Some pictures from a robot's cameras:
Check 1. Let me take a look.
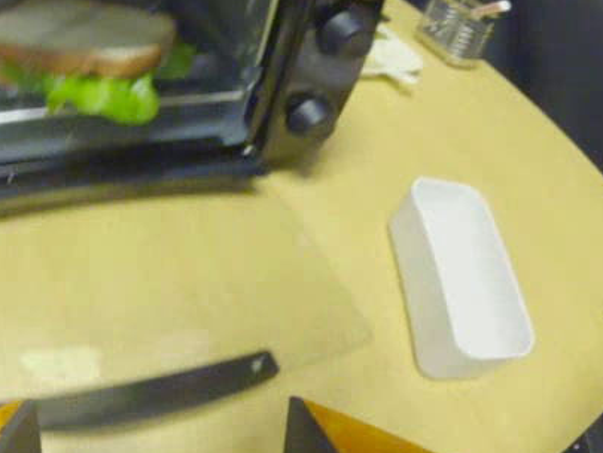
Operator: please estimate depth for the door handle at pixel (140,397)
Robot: The estimated depth of the door handle at pixel (140,397) from the camera is 203 mm.
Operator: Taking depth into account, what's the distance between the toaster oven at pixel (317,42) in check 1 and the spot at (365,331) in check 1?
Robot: From the toaster oven at pixel (317,42) in check 1 to the spot at (365,331) in check 1 it is 198 mm.
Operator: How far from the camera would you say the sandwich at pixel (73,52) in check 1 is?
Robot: Measured from the camera, the sandwich at pixel (73,52) in check 1 is 225 mm away.
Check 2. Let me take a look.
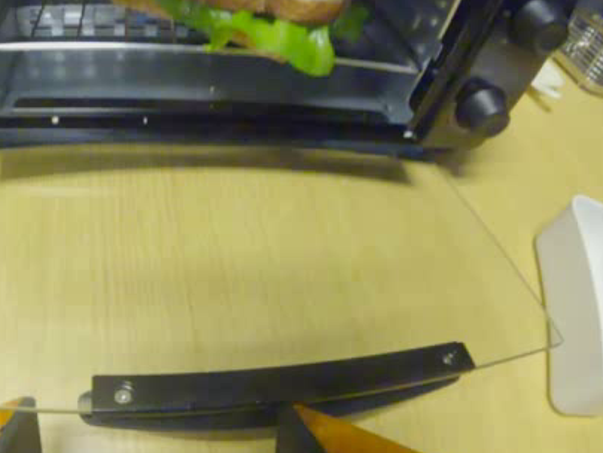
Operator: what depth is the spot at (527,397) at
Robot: In camera coordinates, the spot at (527,397) has a depth of 228 mm.
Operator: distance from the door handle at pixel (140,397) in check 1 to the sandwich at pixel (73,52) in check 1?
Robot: The 3D distance between the door handle at pixel (140,397) in check 1 and the sandwich at pixel (73,52) in check 1 comes to 206 mm.
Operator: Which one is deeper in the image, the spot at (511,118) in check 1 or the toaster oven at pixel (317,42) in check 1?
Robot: Looking at the toaster oven at pixel (317,42) in check 1 and the spot at (511,118) in check 1, the one further back is the spot at (511,118) in check 1.
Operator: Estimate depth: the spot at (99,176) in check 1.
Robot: In camera coordinates, the spot at (99,176) in check 1 has a depth of 278 mm.
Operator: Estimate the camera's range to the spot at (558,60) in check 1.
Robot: The spot at (558,60) in check 1 sits 915 mm from the camera.
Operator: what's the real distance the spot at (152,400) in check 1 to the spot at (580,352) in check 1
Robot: A string stretched from the spot at (152,400) in check 1 to the spot at (580,352) in check 1 would measure 321 mm.
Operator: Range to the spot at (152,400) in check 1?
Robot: Looking through the camera, the spot at (152,400) in check 1 is about 205 mm away.
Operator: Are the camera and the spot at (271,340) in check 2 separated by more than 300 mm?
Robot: no
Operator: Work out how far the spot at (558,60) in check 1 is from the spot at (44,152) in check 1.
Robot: The spot at (558,60) in check 1 and the spot at (44,152) in check 1 are 1054 mm apart.
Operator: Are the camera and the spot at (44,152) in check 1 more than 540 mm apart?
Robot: no
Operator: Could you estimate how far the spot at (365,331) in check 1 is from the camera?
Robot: Relative to the camera, the spot at (365,331) in check 1 sits at a depth of 290 mm.
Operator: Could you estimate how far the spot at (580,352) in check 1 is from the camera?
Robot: Judging by eye, the spot at (580,352) in check 1 is 332 mm from the camera.
